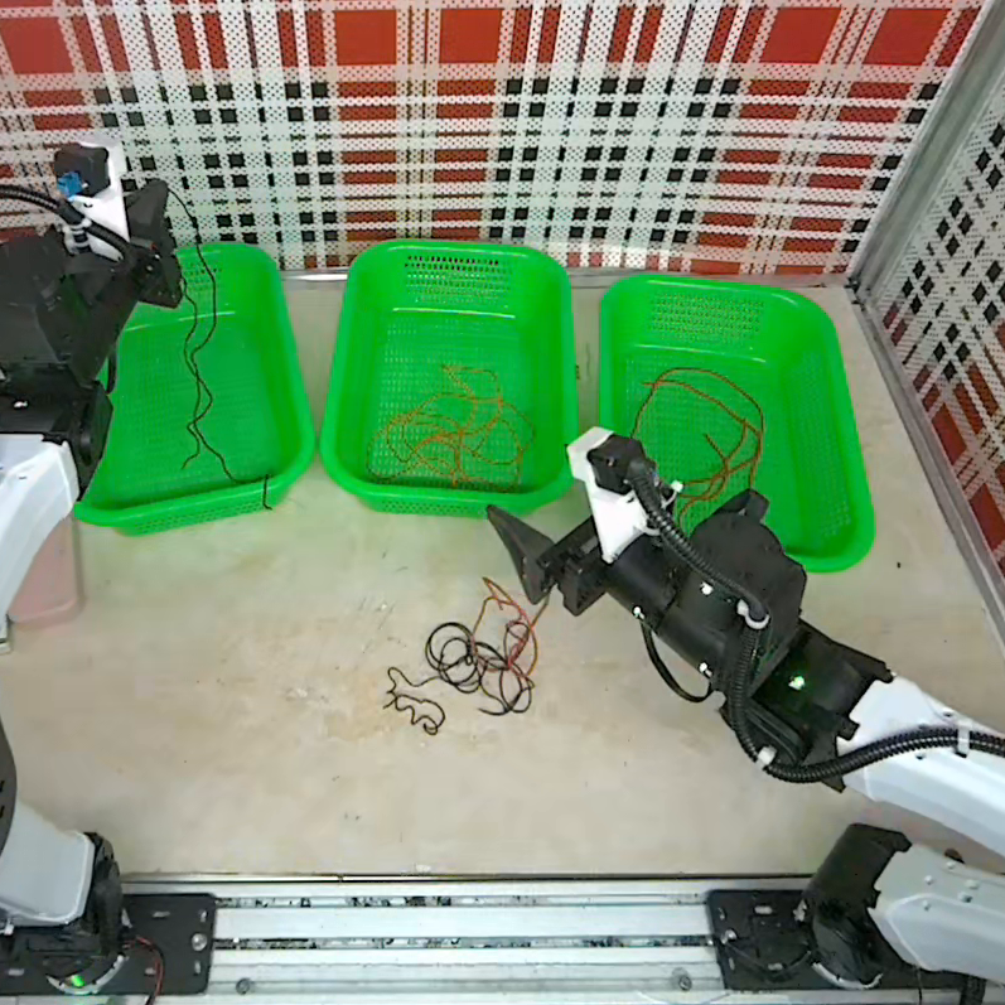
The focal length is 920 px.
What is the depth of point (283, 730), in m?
0.868
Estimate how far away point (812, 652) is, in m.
0.605
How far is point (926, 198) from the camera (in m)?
1.121
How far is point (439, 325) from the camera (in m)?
1.180
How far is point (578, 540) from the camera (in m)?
0.669
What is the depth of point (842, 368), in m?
1.012
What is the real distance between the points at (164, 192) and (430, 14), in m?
0.391
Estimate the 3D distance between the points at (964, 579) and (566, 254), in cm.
60.3
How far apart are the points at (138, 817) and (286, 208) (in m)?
0.727
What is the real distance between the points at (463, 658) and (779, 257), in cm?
71.6
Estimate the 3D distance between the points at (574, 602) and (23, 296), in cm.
44.0
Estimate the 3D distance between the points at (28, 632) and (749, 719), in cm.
68.2
